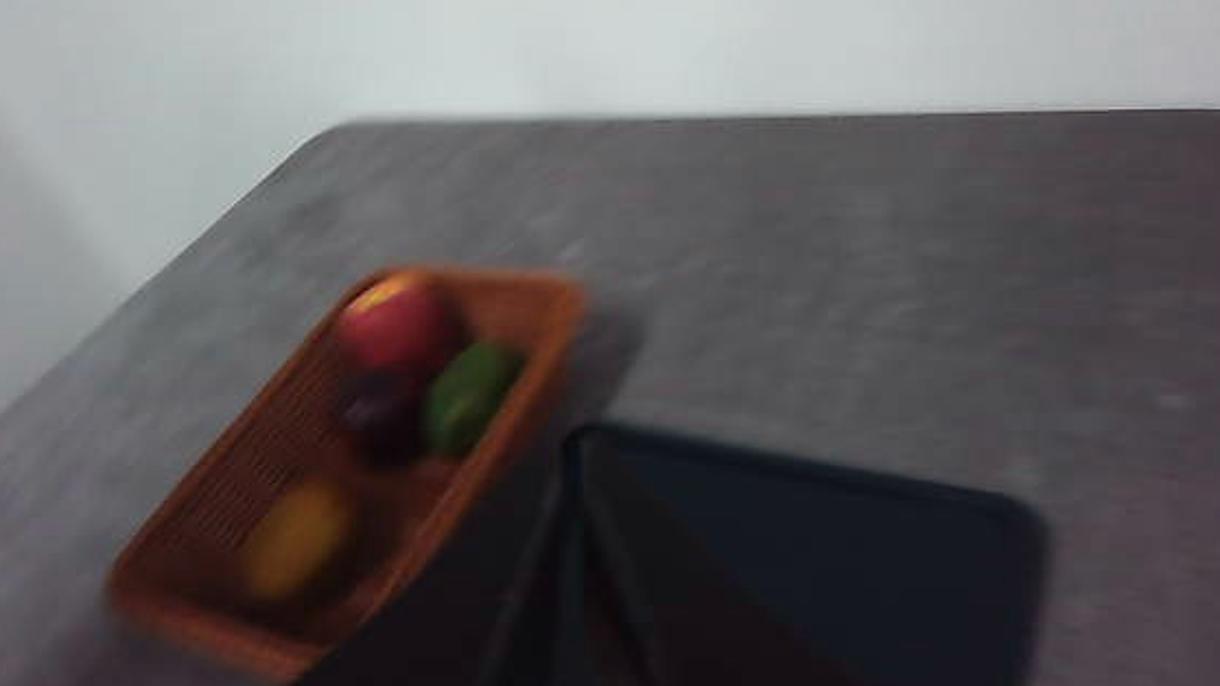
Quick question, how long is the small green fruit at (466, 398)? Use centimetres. around 7 centimetres
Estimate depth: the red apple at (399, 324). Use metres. around 0.64 metres
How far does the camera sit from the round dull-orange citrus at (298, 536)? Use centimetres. around 54 centimetres
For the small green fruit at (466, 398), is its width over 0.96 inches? yes
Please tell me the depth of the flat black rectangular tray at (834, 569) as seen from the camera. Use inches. around 19 inches
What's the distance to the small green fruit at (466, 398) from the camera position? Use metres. around 0.58 metres
